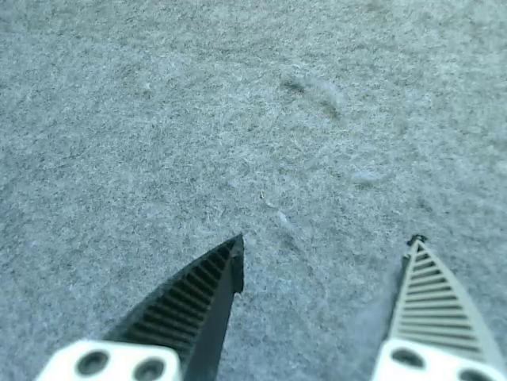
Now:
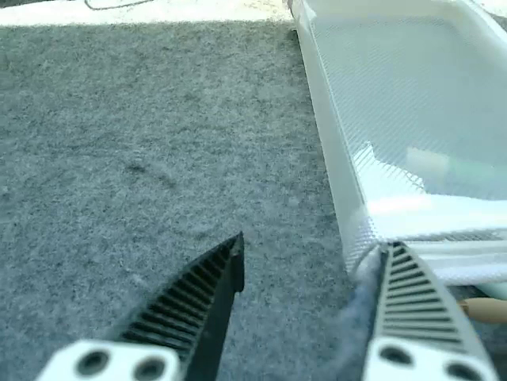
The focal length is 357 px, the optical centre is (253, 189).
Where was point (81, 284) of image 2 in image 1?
[214, 207]
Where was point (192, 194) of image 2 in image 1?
[360, 131]
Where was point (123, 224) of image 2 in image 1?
[270, 150]
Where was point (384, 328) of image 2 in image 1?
on the gripper
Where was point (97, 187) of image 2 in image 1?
[244, 101]
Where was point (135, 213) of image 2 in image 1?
[286, 140]
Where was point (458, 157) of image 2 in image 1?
out of view
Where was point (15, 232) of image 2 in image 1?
[152, 134]
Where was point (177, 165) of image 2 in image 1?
[346, 91]
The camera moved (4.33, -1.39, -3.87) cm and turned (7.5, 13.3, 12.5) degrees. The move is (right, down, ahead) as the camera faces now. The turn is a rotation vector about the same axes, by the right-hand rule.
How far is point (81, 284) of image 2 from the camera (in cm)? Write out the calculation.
Same point in image 1: (214, 207)
Lens distortion: small
Without the rotation = (214, 207) rotated by (-7.5, -13.3, -12.5) degrees = (136, 275)
Parallax in x = 136 - 81 = 55 px
Pixels from centre = 136 - 253 = -117 px
Depth = (focal length · move right - pixels from centre · move ahead) / parallax = (357 · 4.33 - (-117) · (-3.87)) / 55 = (1545.81 - 452.79) / 55 = 1093.02 / 55 = 19.9 cm
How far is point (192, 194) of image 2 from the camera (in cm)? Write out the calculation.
Same point in image 1: (360, 131)
Lens distortion: small
Without the rotation = (360, 131) rotated by (-7.5, -13.3, -12.5) degrees = (265, 168)
Parallax in x = 265 - 192 = 73 px
Pixels from centre = 265 - 253 = 12 px
Depth = (focal length · move right - pixels from centre · move ahead) / parallax = (357 · 4.33 - 12 · (-3.87)) / 73 = (1545.81 - (-46.44)) / 73 = 1592.25 / 73 = 21.8 cm
